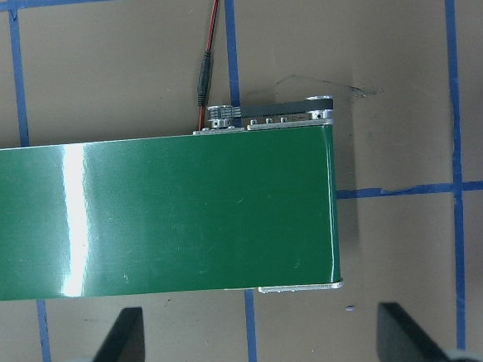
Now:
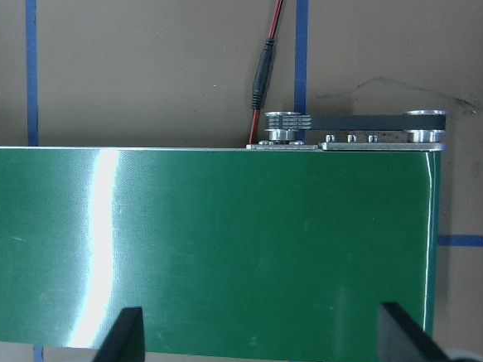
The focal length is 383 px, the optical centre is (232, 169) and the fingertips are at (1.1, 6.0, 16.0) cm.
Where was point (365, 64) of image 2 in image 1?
[281, 65]
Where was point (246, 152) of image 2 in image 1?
[192, 137]
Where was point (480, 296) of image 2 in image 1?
[382, 234]
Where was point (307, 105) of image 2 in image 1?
[241, 100]
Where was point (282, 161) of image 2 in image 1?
[219, 141]
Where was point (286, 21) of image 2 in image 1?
[219, 37]
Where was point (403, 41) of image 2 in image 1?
[308, 46]
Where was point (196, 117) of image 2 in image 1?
[155, 115]
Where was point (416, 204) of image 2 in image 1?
[318, 164]
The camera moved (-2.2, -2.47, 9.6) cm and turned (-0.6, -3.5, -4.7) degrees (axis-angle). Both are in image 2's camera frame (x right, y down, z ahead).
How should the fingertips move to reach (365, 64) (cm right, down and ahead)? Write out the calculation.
Same point in image 1: (281, 65)
Lens distortion: small
With the camera's turn undone = (281, 65) rotated by (0.6, 3.5, 4.7) degrees = (314, 65)
Parallax in x = 314 - 365 = -51 px
Pixels from centre = 314 - 232 = 82 px
Depth = (focal length * move right - pixels from centre * move ahead) / parallax = (383 * (-2.2) - 82 * 9.6) / (-51) = (-842.6 - 787.2) / (-51) = -1629.8 / (-51) = 32.0 cm
Right of the camera = (x - centre x) * depth / focal length = (365 - 232) * 32.0 / 383 = 11.1 cm
Down from the camera = (y - centre y) * depth / focal length = (64 - 169) * 32.0 / 383 = -8.8 cm
From the fingertips = (right, down, depth) - fingertips = (11.1, -8.8, 32.0) - (1.1, 6.0, 16.0) = (10.0, -14.8, 16.0) cm
Is that point where the fingertips would close? no
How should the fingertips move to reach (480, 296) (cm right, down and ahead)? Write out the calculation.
Same point in image 1: (382, 234)
Lens distortion: small
With the camera's turn undone = (382, 234) rotated by (0.6, 3.5, 4.7) degrees = (403, 245)
Parallax in x = 403 - 480 = -77 px
Pixels from centre = 403 - 232 = 171 px
Depth = (focal length * move right - pixels from centre * move ahead) / parallax = (383 * (-2.2) - 171 * 9.6) / (-77) = (-842.6 - 1641.6) / (-77) = -2484.2 / (-77) = 32.3 cm
Right of the camera ~ 21.2 cm
Down from the camera ~ 10.8 cm
From the fingertips = (right, down, depth) - fingertips = (21.2, 10.8, 32.3) - (1.1, 6.0, 16.0) = (20.1, 4.8, 16.3) cm
Is that point where the fingertips would close? no
